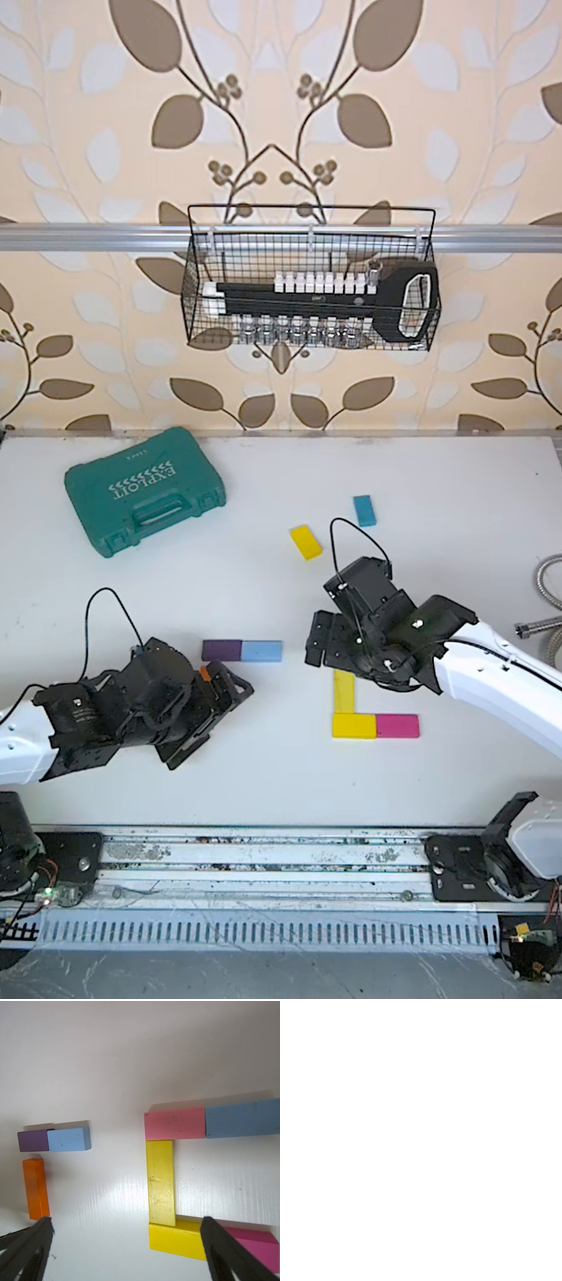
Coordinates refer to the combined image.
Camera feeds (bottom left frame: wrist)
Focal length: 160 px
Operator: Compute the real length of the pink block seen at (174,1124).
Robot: 5.9 centimetres
